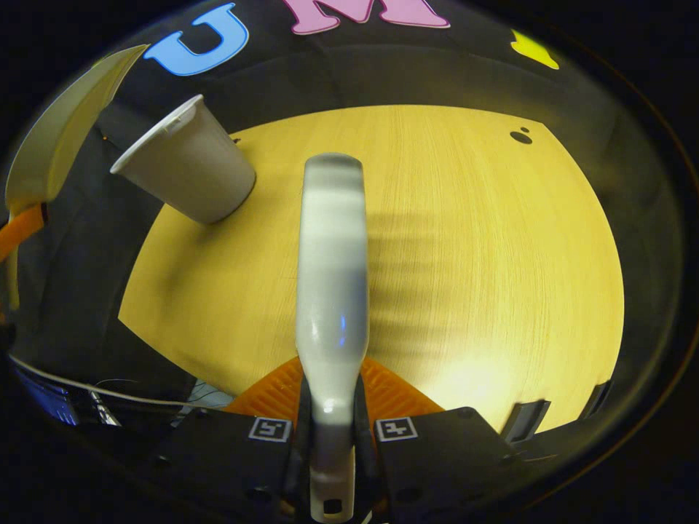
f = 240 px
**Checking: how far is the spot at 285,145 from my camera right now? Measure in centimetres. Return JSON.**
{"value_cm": 43.1}

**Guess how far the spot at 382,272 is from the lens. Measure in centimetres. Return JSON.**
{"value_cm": 27.5}

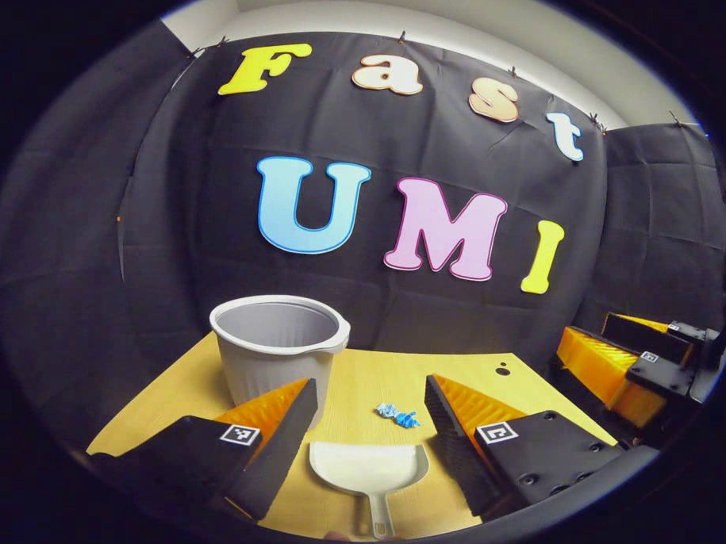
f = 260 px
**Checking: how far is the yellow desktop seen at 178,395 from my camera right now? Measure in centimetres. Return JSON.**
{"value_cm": 32.5}

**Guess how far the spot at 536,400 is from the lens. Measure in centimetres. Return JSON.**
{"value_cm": 45.5}

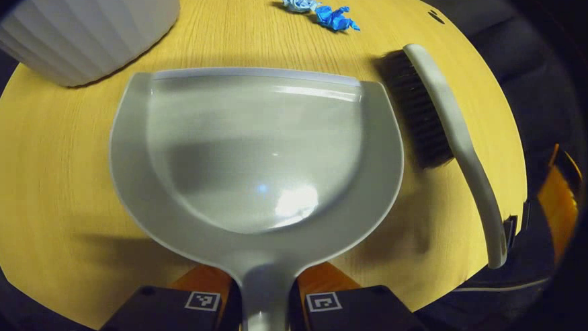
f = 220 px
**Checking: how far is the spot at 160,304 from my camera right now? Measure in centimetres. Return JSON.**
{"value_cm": 5.4}

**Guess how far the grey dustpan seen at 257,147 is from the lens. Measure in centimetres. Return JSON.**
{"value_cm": 15.1}

